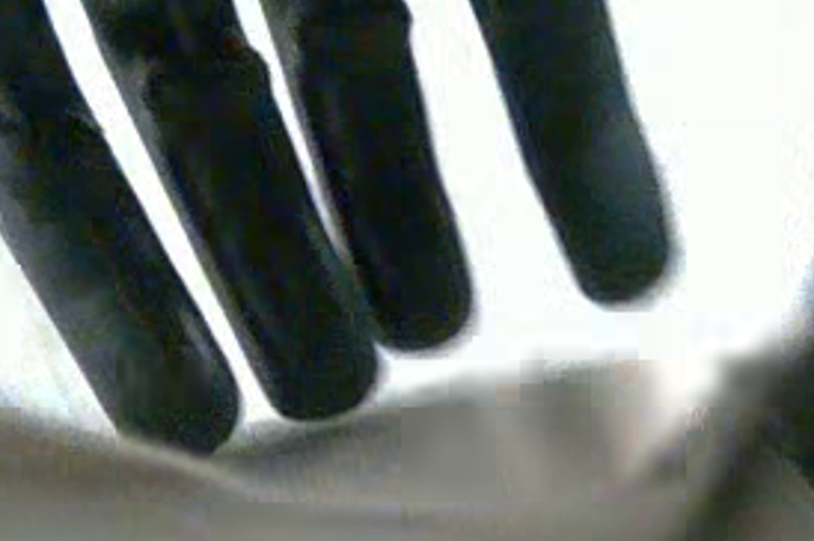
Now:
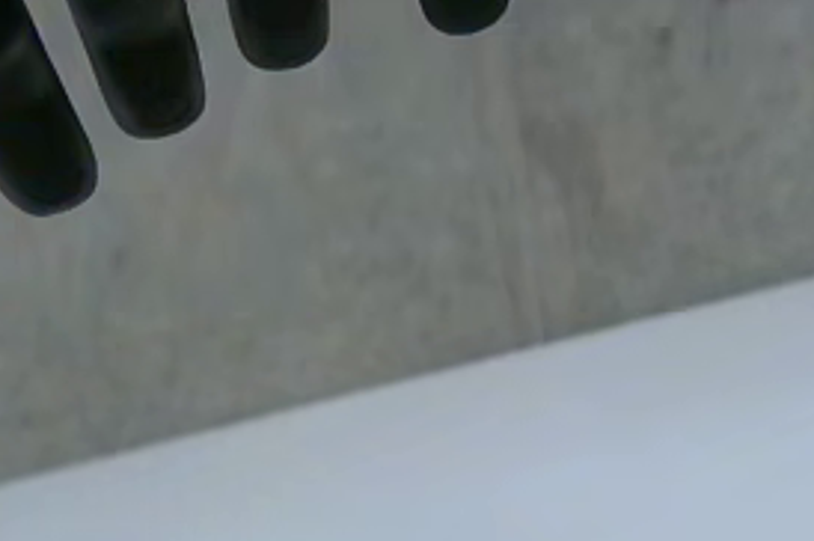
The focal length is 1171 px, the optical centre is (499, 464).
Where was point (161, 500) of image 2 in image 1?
out of view
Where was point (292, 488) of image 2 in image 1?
out of view
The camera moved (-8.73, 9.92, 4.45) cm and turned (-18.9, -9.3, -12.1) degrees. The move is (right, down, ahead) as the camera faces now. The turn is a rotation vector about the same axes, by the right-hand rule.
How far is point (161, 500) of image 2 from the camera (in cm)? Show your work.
Same point in image 1: out of view, so can't triangulate
Depth ~ 55.1 cm
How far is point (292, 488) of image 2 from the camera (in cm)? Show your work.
Same point in image 1: out of view, so can't triangulate
Depth ~ 54.0 cm
